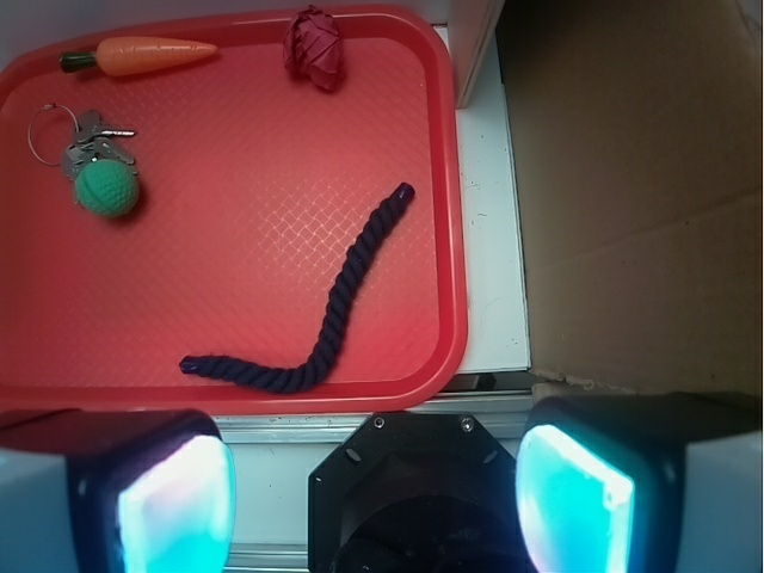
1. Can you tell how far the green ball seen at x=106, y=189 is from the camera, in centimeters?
Estimated at 28.5cm.
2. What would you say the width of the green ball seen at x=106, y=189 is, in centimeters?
It's about 4.5cm across.
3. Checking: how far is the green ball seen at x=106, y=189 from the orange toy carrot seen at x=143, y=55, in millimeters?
Looks like 125mm.
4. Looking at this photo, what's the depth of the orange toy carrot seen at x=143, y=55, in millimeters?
Its depth is about 312mm.
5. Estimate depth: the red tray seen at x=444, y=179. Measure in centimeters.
Maybe 30.2cm.
